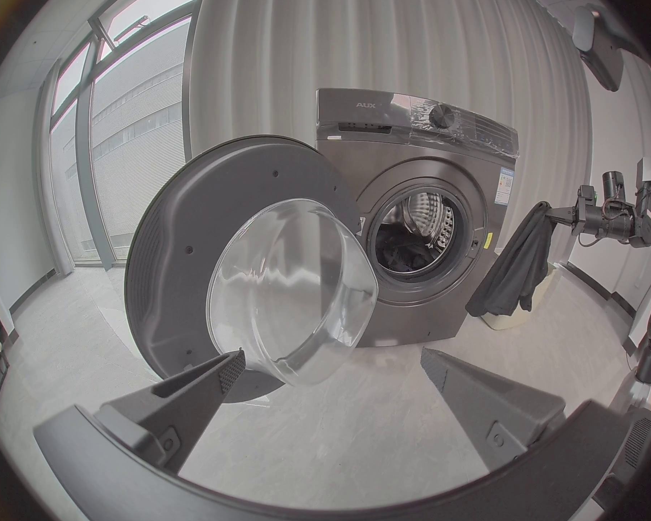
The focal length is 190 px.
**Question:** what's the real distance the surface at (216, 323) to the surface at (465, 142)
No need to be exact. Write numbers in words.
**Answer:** sixty-two centimetres

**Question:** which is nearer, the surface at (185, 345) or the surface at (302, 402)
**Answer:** the surface at (185, 345)

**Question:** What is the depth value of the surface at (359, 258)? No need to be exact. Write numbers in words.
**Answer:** thirty-three centimetres

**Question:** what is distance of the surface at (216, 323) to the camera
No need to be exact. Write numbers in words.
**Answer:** nineteen centimetres

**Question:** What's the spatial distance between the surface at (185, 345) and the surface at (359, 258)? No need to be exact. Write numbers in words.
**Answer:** twenty-nine centimetres

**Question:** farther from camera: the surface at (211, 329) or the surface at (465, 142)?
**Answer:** the surface at (465, 142)

